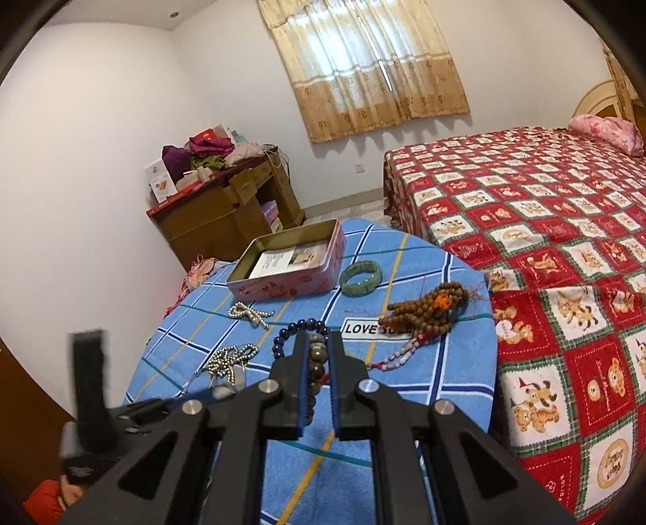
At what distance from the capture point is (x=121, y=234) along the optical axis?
1.068 meters

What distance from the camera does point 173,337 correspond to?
1.343ft

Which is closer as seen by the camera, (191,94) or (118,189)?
(118,189)

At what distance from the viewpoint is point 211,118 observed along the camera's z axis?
6.272 ft

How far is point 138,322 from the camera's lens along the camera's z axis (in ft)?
3.593

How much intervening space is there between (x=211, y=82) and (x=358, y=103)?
142.2cm

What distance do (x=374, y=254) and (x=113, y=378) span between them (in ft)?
4.285

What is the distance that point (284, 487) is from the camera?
0.150 m

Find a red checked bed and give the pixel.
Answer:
(545, 242)

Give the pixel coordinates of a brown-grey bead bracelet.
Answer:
(316, 355)

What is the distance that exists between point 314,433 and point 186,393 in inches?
8.15

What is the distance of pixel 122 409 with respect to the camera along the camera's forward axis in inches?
6.38

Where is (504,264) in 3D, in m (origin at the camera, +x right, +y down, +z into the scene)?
(0.265, -0.015, 0.271)

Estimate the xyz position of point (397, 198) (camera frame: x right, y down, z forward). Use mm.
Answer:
(408, -379, 1136)

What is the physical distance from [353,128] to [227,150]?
3.498 feet

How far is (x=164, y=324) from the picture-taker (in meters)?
0.456

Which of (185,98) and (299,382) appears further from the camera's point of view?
(185,98)

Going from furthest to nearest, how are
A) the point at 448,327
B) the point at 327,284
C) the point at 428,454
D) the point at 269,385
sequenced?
the point at 327,284, the point at 448,327, the point at 269,385, the point at 428,454

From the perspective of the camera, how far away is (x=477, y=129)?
5.333 feet
